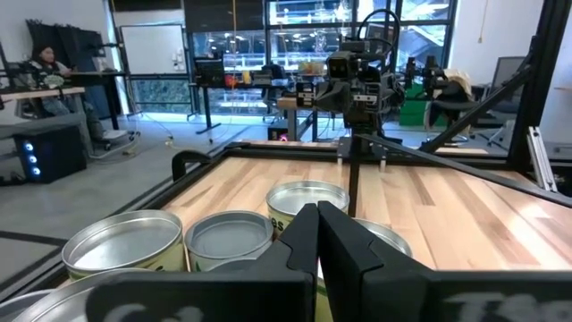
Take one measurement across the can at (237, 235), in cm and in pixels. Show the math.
True span ≈ 6.3 cm
Edges: (188, 248), (272, 226)
Span in pixels = √((272 − 188)² + (248 − 226)²) = 87 px
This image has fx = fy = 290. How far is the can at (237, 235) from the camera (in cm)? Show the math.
Distance = focal length × true span / span in pixels = 290 × 6.3 / 87 = 21.0 cm
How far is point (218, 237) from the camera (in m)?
0.22
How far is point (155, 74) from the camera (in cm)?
510.5
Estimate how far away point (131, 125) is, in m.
4.90
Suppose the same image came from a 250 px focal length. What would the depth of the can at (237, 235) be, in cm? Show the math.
Distance = focal length × true span / span in pixels = 250 × 6.3 / 87 = 18.1 cm
